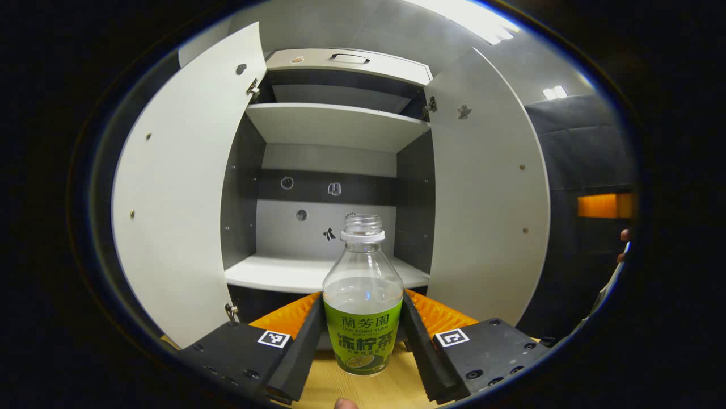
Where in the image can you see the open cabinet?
(328, 272)

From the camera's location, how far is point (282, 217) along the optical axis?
1.842 feet

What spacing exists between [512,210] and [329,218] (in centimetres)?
51.7

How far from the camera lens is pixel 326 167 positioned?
606 mm

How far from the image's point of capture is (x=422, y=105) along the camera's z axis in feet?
1.476

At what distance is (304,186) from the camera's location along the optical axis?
0.583m

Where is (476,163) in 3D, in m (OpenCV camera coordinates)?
(0.207, -0.091, 0.271)

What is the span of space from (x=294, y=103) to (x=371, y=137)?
0.894 ft

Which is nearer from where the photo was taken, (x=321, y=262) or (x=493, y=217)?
(x=493, y=217)

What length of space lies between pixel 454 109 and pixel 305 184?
1.664 feet

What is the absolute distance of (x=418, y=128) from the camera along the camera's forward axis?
0.453 meters

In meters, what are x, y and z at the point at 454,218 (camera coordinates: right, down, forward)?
(0.184, 0.024, 0.328)

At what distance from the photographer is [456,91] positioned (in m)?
0.288

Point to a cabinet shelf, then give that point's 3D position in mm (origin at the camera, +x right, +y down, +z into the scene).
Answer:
(334, 122), at (-75, -266, 446)

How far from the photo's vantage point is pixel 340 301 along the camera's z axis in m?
0.105

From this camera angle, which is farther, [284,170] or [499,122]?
[284,170]

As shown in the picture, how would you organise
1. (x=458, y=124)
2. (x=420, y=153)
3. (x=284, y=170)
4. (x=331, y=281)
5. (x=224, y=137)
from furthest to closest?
(x=284, y=170)
(x=420, y=153)
(x=458, y=124)
(x=224, y=137)
(x=331, y=281)

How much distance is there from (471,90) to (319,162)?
0.527 m

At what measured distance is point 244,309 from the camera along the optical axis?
320mm
